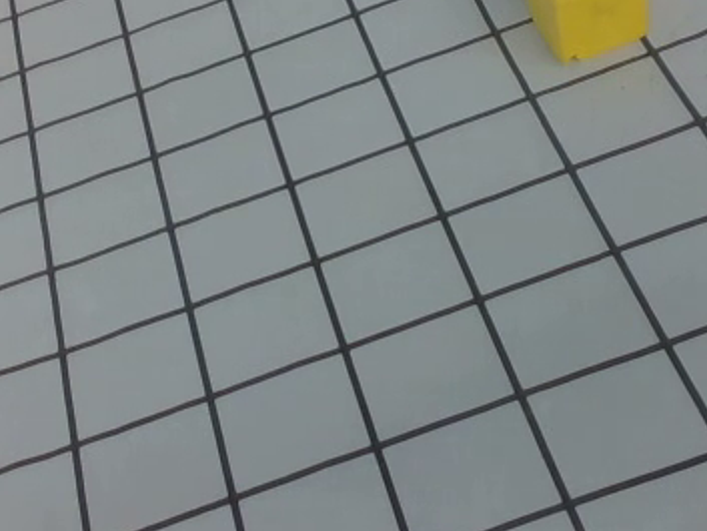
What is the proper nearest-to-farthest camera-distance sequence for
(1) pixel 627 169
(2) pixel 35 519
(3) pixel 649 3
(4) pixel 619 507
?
1. (4) pixel 619 507
2. (2) pixel 35 519
3. (1) pixel 627 169
4. (3) pixel 649 3

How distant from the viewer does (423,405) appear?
1.298 feet

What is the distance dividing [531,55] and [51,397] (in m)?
0.227

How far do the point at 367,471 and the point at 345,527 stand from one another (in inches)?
0.77

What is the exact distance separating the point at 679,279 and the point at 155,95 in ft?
0.792

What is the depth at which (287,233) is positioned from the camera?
456 millimetres

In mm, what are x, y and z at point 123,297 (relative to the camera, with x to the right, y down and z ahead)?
(-86, 12, 456)

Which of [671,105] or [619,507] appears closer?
[619,507]

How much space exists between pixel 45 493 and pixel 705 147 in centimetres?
25.9

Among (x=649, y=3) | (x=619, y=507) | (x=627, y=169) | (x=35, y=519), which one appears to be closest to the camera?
(x=619, y=507)

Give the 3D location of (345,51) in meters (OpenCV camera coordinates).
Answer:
(-0.003, -0.090, 0.513)

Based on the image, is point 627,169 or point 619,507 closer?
point 619,507

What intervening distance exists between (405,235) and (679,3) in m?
0.149

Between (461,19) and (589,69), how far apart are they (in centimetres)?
6.5

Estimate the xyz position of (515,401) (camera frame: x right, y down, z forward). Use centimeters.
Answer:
(5.2, 4.3, 38.8)

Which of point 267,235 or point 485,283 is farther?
point 267,235

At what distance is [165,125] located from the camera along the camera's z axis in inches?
20.14

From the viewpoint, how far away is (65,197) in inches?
19.59

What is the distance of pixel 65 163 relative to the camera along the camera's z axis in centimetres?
51.1

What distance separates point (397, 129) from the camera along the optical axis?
0.477 m

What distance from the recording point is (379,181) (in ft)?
1.516

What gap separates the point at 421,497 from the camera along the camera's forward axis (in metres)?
0.376

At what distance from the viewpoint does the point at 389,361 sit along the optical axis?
41.0 centimetres
